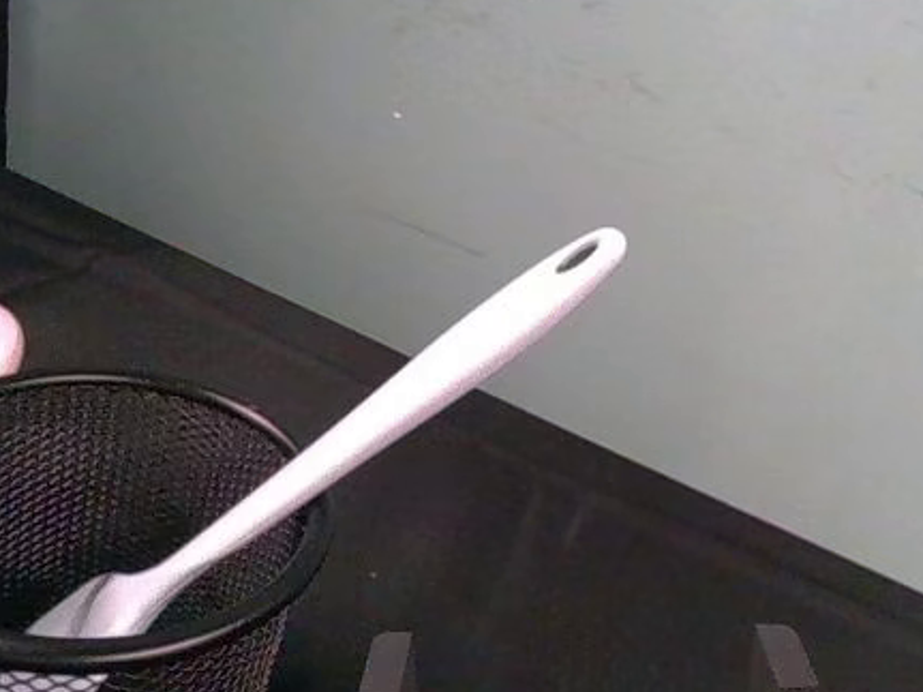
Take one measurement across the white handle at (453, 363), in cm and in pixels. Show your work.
Real span ≈ 14.5 cm
Edges: (159, 584), (623, 236)
Apparent span = √((623 - 159)² + (584 - 236)²) = 580 px
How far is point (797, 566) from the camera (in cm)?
40.1
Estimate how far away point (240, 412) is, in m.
0.21
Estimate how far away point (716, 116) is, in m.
0.65
